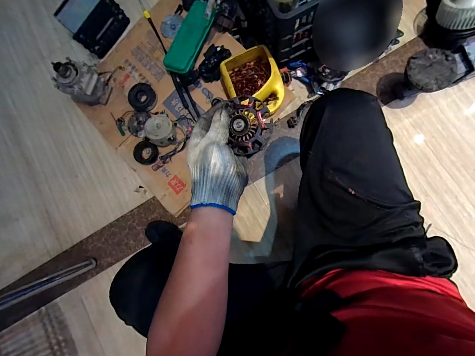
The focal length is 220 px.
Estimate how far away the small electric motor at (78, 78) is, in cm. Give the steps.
Edge pixels: (53, 69), (112, 88)
Real size: about 25.0 cm
Size in the image = sqrt((112 - 53)^2 + (88 - 69)^2) = 62 px
Depth = focal length * real size / size in the image = 220 * 25.0 / 62 = 88.7 cm
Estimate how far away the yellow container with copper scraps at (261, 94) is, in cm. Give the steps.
Edge pixels: (246, 50), (271, 115)
Real size: about 25.2 cm
Size in the image = sqrt((271 - 246)^2 + (115 - 50)^2) = 70 px
Depth = focal length * real size / size in the image = 220 * 25.2 / 70 = 79.2 cm
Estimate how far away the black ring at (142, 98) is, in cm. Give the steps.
Edge pixels: (127, 96), (156, 96)
Real size: about 12.0 cm
Size in the image = 156 - 127 = 29 px
Depth = focal length * real size / size in the image = 220 * 12.0 / 29 = 91.0 cm
